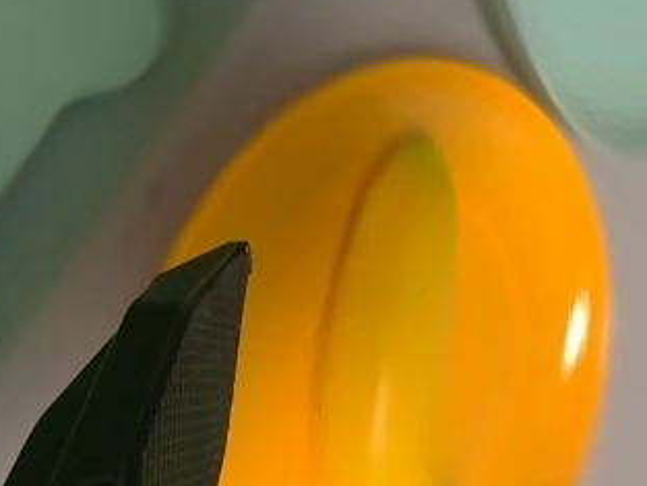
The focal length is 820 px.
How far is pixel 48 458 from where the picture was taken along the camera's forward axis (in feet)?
0.277

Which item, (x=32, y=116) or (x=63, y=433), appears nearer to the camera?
(x=63, y=433)

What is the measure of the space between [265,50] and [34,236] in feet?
0.238

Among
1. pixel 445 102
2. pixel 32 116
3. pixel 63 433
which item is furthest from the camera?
pixel 445 102

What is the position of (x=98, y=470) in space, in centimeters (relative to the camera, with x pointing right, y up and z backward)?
(-2.2, -2.2, -8.2)

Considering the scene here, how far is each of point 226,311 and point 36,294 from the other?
8.8 cm

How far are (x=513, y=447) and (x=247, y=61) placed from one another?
0.171 meters

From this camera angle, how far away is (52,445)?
0.281 ft

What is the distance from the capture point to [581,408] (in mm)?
305

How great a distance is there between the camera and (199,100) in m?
0.203

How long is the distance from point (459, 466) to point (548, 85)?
5.24 inches

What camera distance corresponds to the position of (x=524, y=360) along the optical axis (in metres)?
0.288

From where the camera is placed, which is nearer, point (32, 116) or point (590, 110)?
point (32, 116)

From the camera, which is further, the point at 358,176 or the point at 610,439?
the point at 610,439

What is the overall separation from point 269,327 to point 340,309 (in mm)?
23

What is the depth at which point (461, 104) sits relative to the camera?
0.795 ft

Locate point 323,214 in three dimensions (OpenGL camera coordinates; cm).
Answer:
(0.0, 0.8, -22.3)

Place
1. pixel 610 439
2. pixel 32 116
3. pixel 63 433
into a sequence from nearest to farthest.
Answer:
pixel 63 433
pixel 32 116
pixel 610 439

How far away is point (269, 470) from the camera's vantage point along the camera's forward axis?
0.227 m

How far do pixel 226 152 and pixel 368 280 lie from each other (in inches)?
2.17

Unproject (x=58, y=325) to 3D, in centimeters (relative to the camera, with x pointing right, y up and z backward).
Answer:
(-5.9, -1.9, -19.3)

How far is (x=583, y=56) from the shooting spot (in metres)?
0.282

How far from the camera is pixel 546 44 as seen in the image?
0.883 feet
